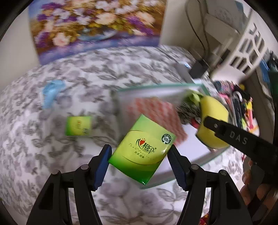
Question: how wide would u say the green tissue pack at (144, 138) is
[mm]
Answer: About 45 mm, judging by the image.

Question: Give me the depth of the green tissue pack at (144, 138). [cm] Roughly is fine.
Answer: Looks like 10 cm.

